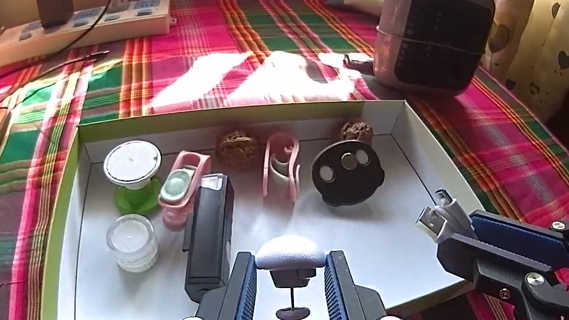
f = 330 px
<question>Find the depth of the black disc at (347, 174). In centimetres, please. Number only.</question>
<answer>20.7</answer>
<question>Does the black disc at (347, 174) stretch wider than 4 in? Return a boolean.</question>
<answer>false</answer>
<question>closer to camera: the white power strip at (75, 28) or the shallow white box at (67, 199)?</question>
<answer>shallow white box</answer>
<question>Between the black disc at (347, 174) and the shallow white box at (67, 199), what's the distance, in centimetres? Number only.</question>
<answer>16.9</answer>
